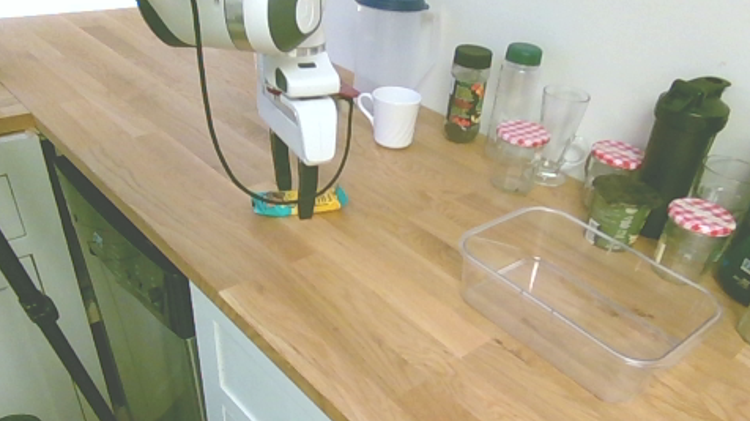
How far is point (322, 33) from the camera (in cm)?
73.6
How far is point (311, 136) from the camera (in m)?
0.72
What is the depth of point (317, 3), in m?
0.66
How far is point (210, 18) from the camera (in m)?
0.62
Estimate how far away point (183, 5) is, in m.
0.62
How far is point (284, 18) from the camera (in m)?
0.62
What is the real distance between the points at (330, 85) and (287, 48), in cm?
7.9
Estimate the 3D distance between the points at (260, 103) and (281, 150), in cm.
6.9
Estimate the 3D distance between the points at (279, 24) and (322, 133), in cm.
13.9
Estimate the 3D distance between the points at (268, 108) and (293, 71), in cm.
13.4
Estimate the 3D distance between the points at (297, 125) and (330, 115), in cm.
4.7
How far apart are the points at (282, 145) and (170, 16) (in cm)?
25.5
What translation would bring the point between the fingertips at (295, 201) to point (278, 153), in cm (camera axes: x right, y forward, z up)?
-2.3, -0.7, 6.5
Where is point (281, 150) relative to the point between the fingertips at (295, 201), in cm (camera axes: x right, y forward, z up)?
-1.9, -0.7, 6.9
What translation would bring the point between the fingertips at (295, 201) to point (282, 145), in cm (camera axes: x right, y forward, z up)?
-1.6, -1.0, 7.5
